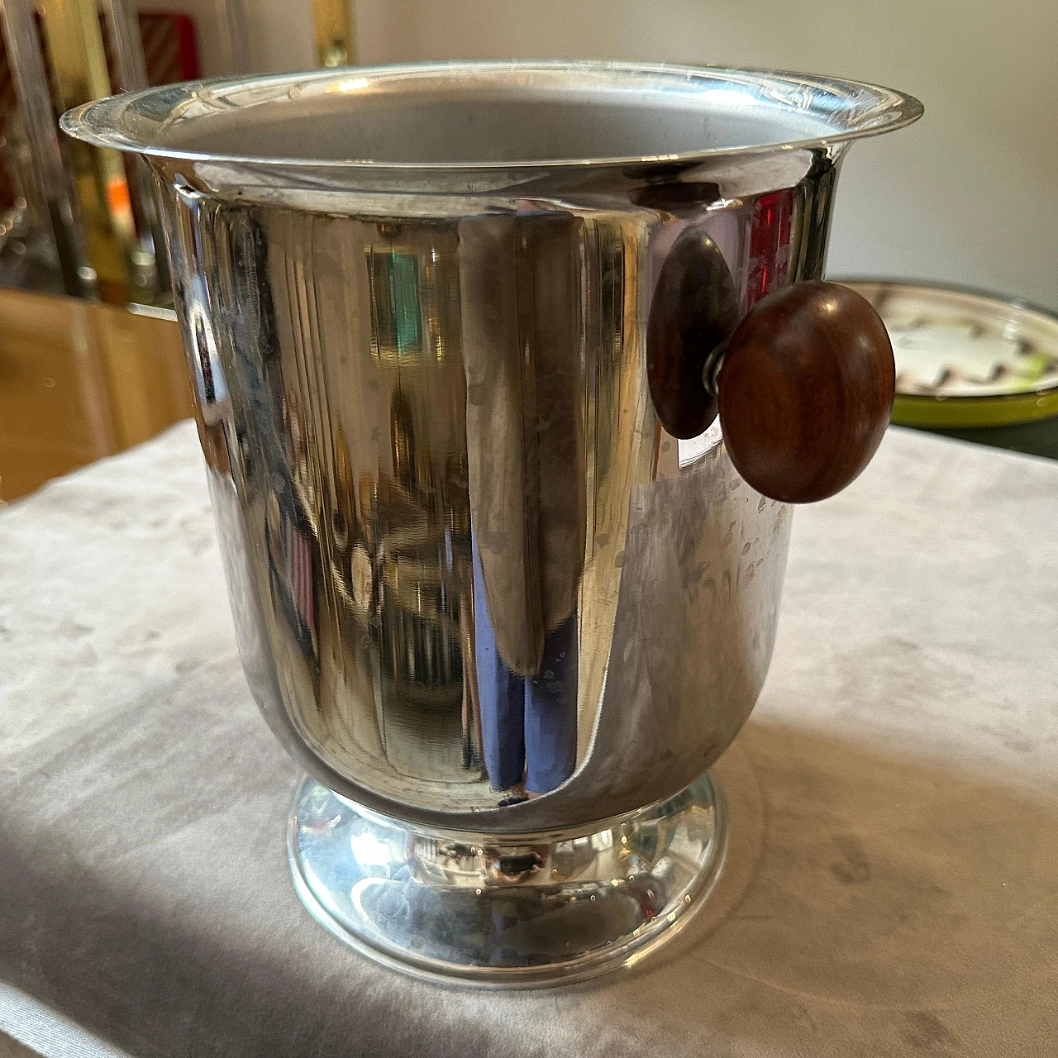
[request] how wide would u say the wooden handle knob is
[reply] 3.8 centimeters
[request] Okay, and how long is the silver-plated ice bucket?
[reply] 22.4 centimeters
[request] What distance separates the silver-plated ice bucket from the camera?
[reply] 36.7 centimeters
